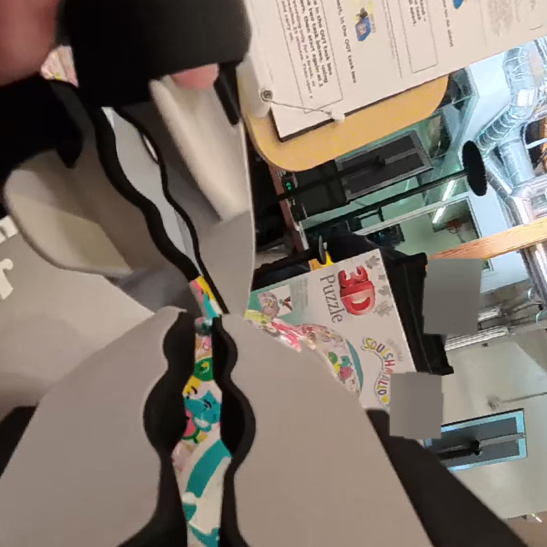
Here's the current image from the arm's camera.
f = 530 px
How far does the point at (383,477) lie from the point of view of this shot?
(A) 13.8 cm
(B) 7.9 cm
B
Distance from the point at (383,477) to the point at (94,98)?
(A) 16.8 cm
(B) 10.0 cm
(C) 28.1 cm
(D) 6.0 cm
B
What's the additional depth of the point at (138,83) compared with the point at (31,465)?
(A) 4.3 cm
(B) 7.1 cm
A
Can you tell how far the point at (94,98) is from the camera?
(A) 3.2 cm
(B) 1.6 cm
(C) 6.3 cm
(D) 12.2 cm
D
Find the distance between the point at (367,174) and the camera.
(A) 211.7 cm
(B) 450.6 cm
A
Which is closest to the camera between the point at (164,478) and the point at (489,434)?
(A) the point at (489,434)
(B) the point at (164,478)
B
In three-dimensional space, how far apart are the point at (367,174) and the point at (489,434)?
(A) 102.3 cm
(B) 574.9 cm
(C) 323.4 cm
(D) 181.9 cm
A
